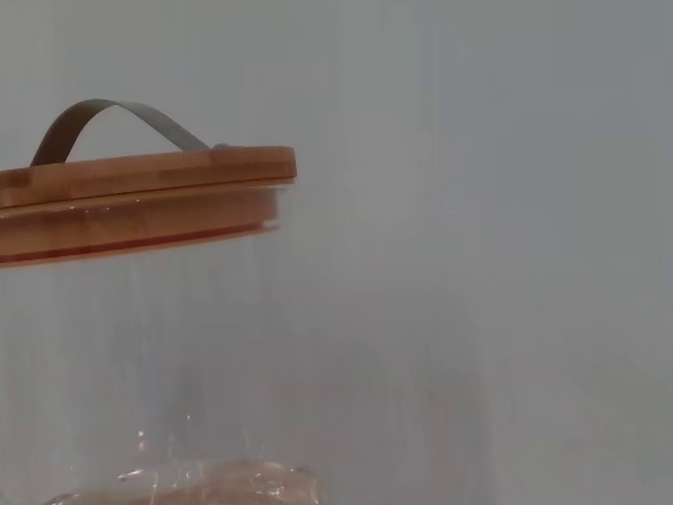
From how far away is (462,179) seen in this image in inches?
16.93

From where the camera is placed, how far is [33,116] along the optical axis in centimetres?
61.8

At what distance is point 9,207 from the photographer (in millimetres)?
279

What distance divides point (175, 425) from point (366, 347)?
0.426ft

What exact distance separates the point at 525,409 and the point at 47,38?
0.427 meters

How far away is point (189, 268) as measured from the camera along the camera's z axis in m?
0.375

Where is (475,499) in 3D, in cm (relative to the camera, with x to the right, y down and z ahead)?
(7.9, 14.1, 46.0)

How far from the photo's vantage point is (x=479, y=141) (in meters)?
0.422

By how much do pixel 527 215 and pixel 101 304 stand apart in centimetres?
21.8

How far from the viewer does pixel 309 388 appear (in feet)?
1.622

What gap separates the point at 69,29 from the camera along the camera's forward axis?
575mm

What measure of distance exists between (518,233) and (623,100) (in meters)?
0.084

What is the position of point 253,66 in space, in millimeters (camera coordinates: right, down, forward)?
(-52, -115, 490)

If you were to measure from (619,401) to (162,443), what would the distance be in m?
0.230

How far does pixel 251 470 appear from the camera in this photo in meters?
0.390

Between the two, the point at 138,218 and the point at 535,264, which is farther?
the point at 535,264

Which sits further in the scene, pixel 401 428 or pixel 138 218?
pixel 401 428

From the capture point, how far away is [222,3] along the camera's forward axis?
1.629 ft

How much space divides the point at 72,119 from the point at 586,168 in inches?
9.71

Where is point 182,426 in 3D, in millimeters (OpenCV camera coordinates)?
(-76, 86, 396)

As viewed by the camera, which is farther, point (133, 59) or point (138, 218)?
point (133, 59)
